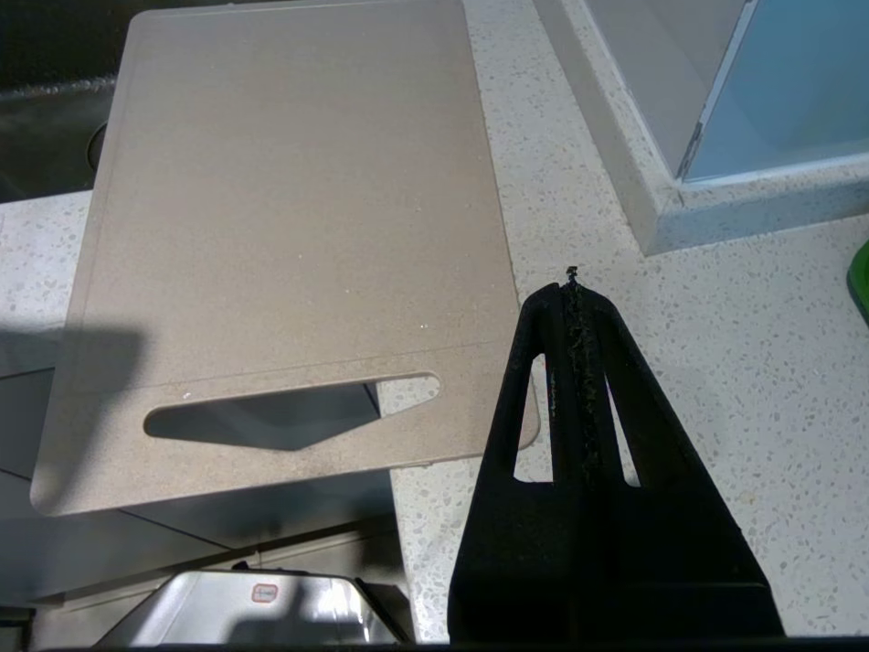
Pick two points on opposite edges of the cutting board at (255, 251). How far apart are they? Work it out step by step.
Real span ≈ 25.2 cm
Edges: (77, 264), (505, 233)
Apparent span = √((505 - 77)² + (264 - 233)²) = 429 px
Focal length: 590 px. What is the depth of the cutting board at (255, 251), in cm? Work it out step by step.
Depth = focal length × real span / apparent span = 590 × 25.2 / 429 = 34.7 cm
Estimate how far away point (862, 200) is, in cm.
35.5
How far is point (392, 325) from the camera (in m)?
0.32
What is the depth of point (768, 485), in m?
0.29
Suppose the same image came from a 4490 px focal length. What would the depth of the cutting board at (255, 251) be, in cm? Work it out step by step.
Depth = focal length × real span / apparent span = 4490 × 25.2 / 429 = 263.7 cm
